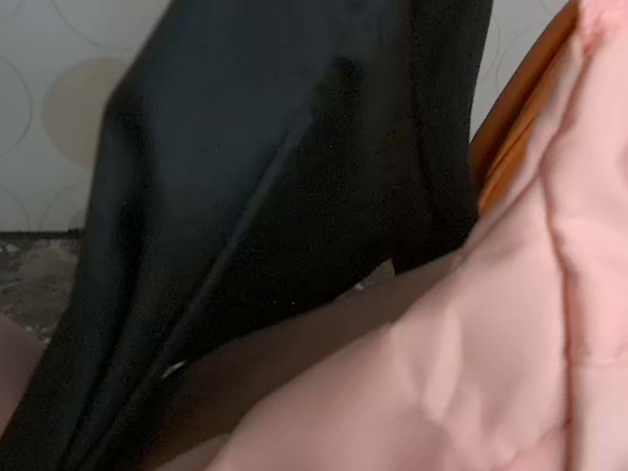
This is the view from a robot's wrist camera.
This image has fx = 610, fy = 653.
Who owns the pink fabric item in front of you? I can't tell who owns it from a photo.
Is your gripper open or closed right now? I can't tell from this view
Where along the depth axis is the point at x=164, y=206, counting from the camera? Approx. 0.108 m.
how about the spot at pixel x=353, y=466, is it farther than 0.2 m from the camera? No.
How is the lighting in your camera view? It is fairly dim, with the black material in deep shadow and the image a little soft.
